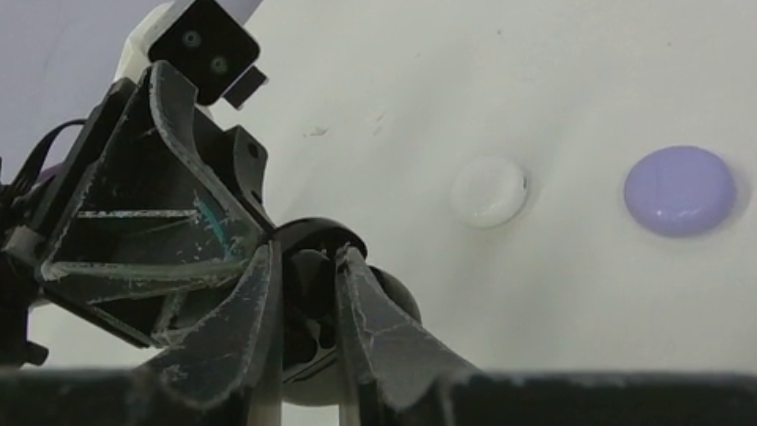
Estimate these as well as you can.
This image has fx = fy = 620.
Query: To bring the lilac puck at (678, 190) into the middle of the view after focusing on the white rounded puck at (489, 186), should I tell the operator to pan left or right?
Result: right
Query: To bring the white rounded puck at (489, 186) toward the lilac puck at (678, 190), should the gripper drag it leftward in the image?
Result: no
